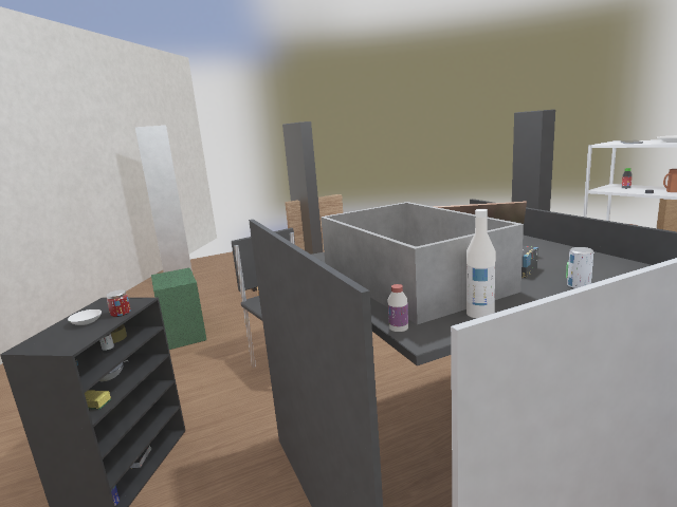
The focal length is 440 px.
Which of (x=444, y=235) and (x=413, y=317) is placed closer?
(x=413, y=317)

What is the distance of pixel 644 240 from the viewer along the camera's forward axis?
1.54 m

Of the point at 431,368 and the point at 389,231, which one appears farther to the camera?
the point at 431,368

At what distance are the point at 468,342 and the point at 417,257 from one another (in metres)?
0.33

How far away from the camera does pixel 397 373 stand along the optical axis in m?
2.67

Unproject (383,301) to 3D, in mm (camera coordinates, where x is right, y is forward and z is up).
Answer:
(140, 1378, -150)

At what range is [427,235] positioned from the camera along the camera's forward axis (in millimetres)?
1750

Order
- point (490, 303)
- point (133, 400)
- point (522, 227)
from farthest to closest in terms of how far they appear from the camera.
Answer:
point (133, 400) → point (522, 227) → point (490, 303)

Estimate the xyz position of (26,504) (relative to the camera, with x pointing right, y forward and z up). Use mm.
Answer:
(-1342, 1903, -1082)

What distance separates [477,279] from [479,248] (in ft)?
0.28

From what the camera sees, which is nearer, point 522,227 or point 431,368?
point 522,227

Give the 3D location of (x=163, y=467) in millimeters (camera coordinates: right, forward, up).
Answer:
(-814, 2054, -995)

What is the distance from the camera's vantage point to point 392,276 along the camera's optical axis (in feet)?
4.25

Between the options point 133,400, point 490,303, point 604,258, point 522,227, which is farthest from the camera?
point 133,400

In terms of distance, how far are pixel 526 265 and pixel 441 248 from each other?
0.46 meters

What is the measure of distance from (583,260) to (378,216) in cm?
75.5

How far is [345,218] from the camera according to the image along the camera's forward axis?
5.655 feet

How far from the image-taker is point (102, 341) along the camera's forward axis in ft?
6.17

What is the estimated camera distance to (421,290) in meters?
1.21

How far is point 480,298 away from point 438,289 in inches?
4.56

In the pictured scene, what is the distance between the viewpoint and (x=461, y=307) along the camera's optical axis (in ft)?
4.24

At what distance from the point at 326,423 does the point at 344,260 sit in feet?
1.79

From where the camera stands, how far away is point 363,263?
145.0 cm
